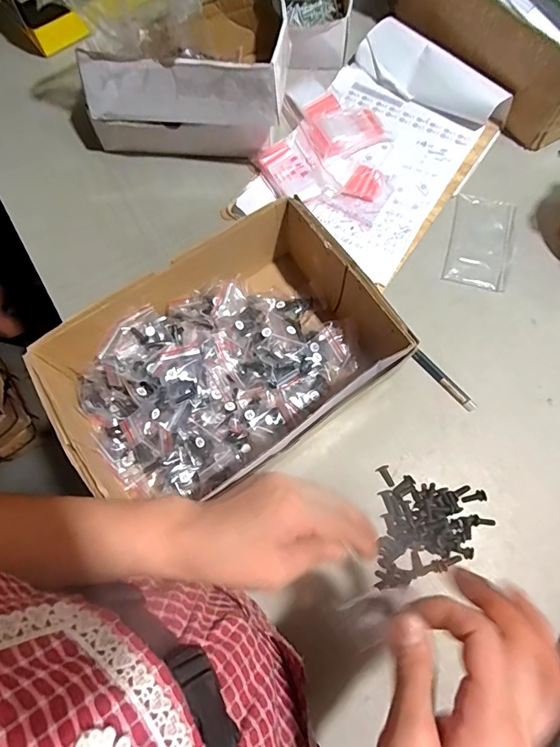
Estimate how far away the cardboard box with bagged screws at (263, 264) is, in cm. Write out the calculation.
Opposite edges: (66, 455), (367, 276)
Real size ~ 34.5 cm
Apparent size = sqrt((367 - 66)**2 + (455 - 276)**2) = 350 px
Focal length ~ 430 px
Distance = focal length * real size / apparent size = 430 * 34.5 / 350 = 42.4 cm
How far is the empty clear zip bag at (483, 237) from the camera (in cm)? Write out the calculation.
Opposite edges: (488, 200), (472, 286)
Real size ~ 10.7 cm
Apparent size = sqrt((488 - 472)**2 + (286 - 200)**2) = 87 px
Distance = focal length * real size / apparent size = 430 * 10.7 / 87 = 52.9 cm
